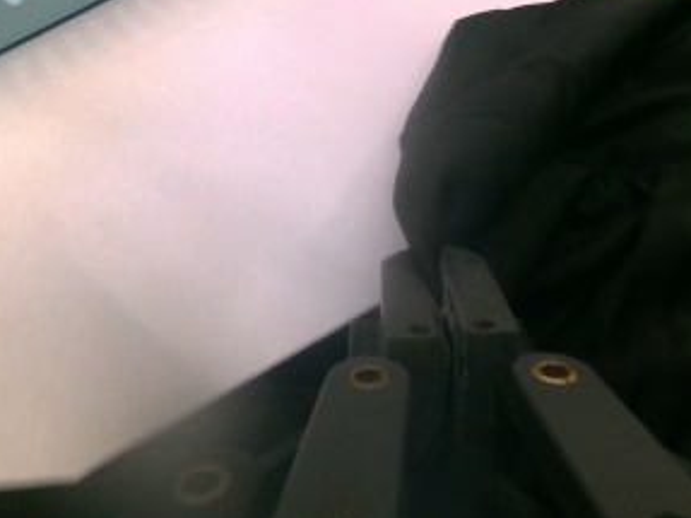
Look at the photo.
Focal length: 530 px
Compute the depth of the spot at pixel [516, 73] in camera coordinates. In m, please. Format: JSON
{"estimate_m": 0.169}
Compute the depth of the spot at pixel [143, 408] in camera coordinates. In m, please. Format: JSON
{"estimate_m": 0.164}
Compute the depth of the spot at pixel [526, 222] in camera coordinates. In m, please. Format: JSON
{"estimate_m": 0.154}
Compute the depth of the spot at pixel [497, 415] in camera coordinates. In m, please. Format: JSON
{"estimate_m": 0.081}
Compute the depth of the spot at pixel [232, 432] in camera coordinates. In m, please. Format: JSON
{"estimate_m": 0.132}
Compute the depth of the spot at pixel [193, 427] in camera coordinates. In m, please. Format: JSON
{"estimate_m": 0.138}
